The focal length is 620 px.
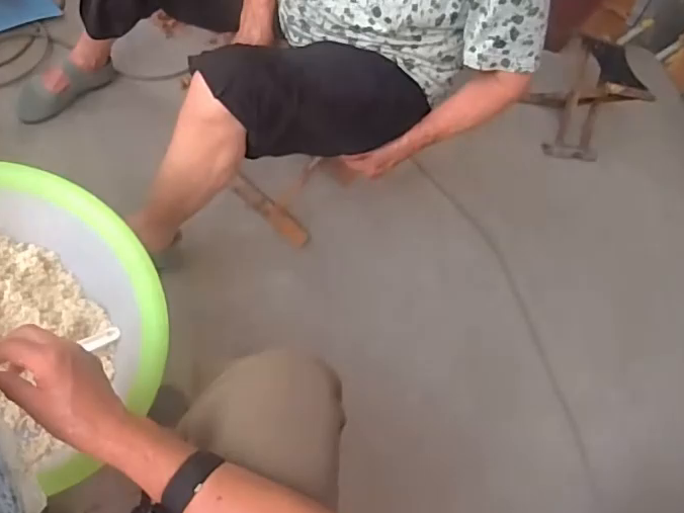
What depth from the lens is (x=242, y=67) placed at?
721 millimetres

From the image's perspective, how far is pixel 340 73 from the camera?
83.1 centimetres

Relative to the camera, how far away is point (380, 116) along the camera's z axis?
3.057ft

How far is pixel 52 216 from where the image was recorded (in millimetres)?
646

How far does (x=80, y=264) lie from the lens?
26.25 inches

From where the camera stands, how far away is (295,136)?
2.741 ft

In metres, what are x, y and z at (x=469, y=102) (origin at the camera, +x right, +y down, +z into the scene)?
(0.215, -0.234, 0.967)

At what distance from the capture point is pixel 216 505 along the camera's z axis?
410mm

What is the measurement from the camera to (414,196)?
1.546 metres

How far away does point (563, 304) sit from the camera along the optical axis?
5.202ft
